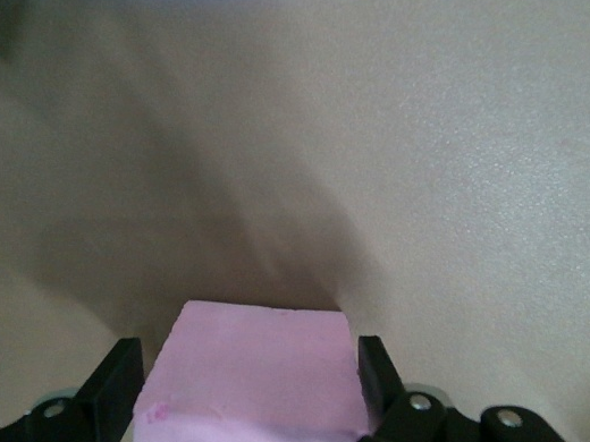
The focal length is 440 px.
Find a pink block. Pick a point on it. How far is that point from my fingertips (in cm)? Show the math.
Where the fingertips would meet: pixel (250, 348), depth ≈ 16.4 cm
Pink block: pixel (255, 382), depth ≈ 13.0 cm
Forward = object depth - fingertip depth = 13.0 - 16.4 = -3.4 cm
Right of the fingertips ≈ 0.4 cm
Down from the fingertips ≈ -0.2 cm
Straight-line distance = √(forward² + right² + down²) = √((-3.4)² + 0.4² + (-0.2)²) = 3.4 cm
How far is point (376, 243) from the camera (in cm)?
16.2
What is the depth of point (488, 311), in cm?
16.4
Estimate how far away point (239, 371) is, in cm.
13.4
